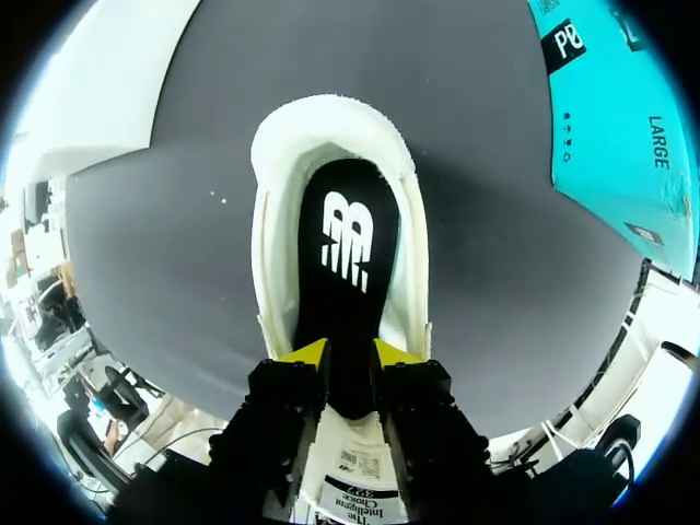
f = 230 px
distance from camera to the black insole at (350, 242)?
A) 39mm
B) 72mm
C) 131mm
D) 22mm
C
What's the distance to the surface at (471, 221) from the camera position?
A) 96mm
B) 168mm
B
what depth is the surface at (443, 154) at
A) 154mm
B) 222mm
A
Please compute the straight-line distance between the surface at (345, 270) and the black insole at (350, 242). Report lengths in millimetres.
17mm.
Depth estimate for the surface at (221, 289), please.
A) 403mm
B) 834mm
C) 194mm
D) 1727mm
C
